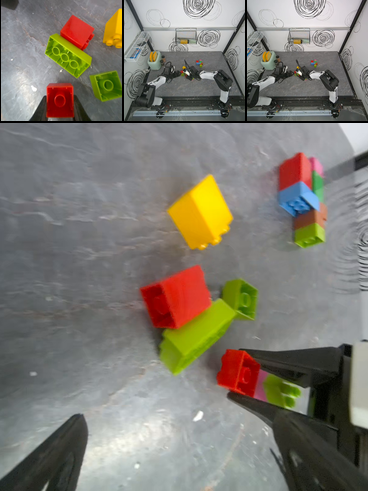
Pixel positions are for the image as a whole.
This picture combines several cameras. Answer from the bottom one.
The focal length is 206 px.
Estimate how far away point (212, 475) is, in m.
0.200
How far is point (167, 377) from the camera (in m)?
0.171
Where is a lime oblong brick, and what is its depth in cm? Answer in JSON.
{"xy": [195, 334], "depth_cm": 14.9}
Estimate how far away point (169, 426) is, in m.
0.171
